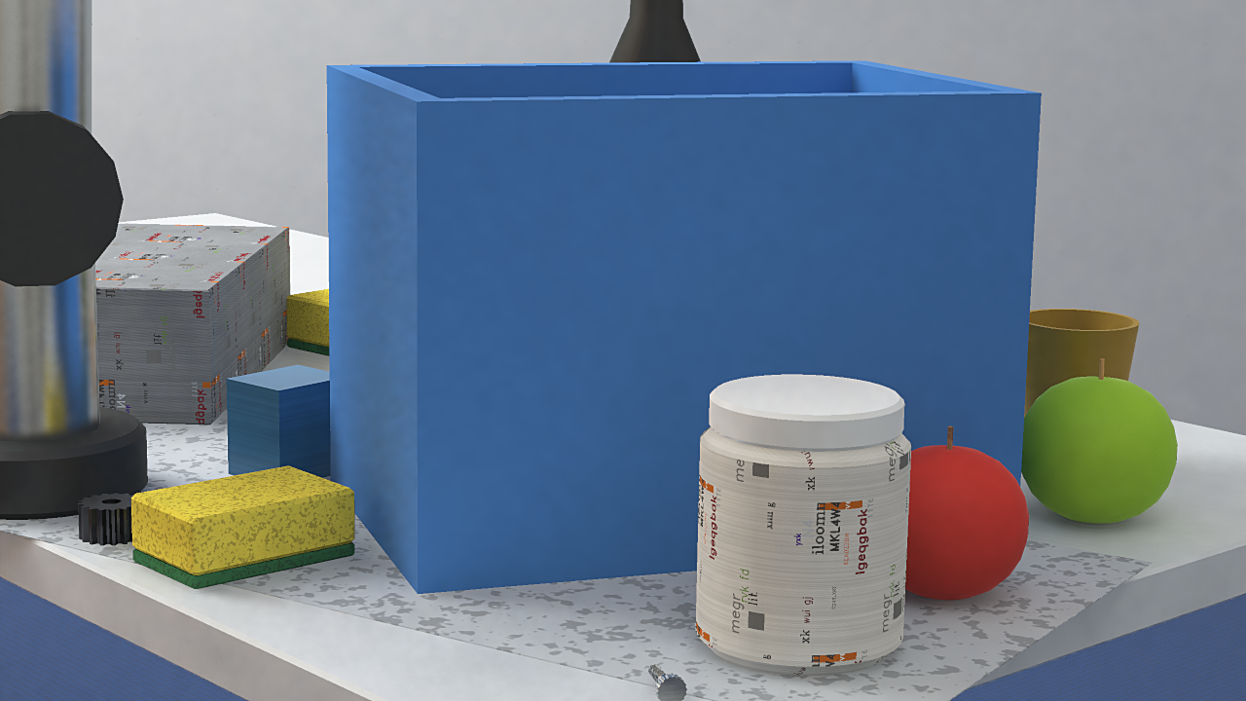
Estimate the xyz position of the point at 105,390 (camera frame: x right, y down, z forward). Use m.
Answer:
(-0.302, 0.024, 1.314)

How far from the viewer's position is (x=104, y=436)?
114.0 centimetres

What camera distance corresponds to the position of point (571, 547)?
102.8cm

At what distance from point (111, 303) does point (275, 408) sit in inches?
7.18

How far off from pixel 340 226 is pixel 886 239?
28.0 cm

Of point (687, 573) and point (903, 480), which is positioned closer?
point (903, 480)

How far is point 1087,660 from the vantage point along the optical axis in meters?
2.952

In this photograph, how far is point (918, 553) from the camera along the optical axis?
3.228 ft

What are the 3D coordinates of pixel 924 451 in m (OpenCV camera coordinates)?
(0.135, 0.045, 1.008)

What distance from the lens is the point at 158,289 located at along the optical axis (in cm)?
130.1

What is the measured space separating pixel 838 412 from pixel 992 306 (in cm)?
20.4

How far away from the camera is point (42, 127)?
3.562 ft

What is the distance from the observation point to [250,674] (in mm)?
949

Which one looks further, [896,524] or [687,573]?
[687,573]

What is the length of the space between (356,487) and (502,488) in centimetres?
14.1

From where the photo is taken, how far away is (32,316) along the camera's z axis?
1116 millimetres

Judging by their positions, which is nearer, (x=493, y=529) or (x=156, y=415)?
(x=493, y=529)
